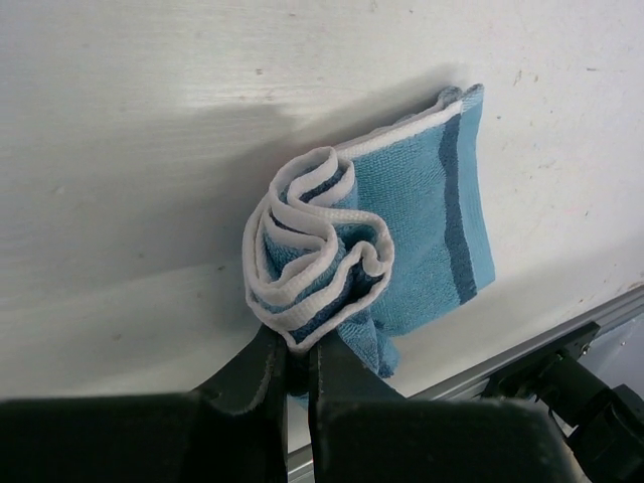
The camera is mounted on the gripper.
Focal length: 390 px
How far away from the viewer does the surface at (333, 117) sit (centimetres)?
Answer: 15.4cm
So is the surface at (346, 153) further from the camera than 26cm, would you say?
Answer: No
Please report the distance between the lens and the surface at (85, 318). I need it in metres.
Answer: 0.148m
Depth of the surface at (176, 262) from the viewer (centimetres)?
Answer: 15.4cm
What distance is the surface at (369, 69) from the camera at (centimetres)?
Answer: 15.1cm
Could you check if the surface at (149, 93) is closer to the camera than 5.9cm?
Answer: No
